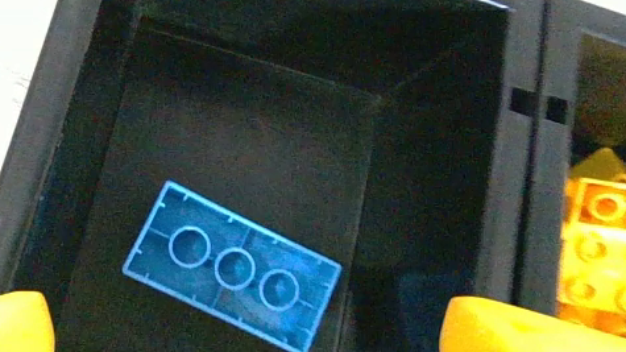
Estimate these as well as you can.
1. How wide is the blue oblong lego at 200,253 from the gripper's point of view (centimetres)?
~3.1 centimetres
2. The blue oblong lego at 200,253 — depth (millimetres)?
~167 millimetres
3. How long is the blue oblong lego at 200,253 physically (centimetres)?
~6.5 centimetres
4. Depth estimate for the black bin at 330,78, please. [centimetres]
~20.4 centimetres
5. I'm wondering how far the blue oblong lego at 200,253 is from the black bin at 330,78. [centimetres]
~8.7 centimetres
